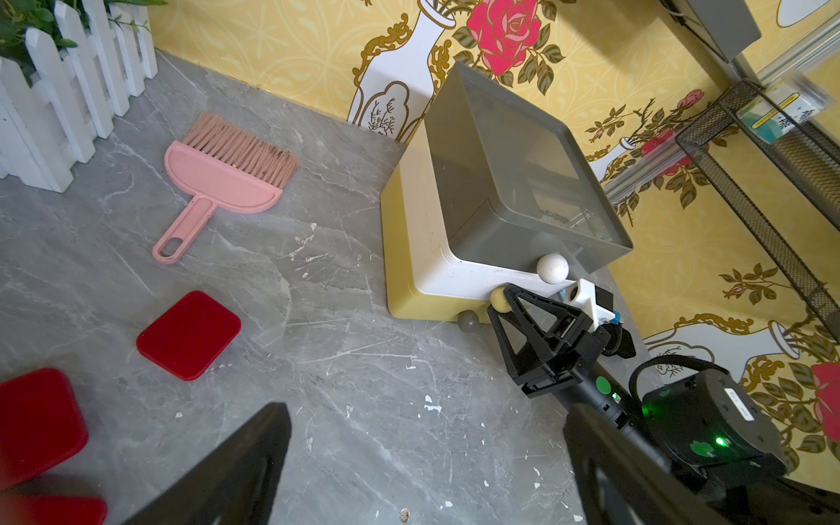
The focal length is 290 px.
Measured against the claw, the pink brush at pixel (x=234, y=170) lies left.
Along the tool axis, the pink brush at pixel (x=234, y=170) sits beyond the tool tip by 30 cm.
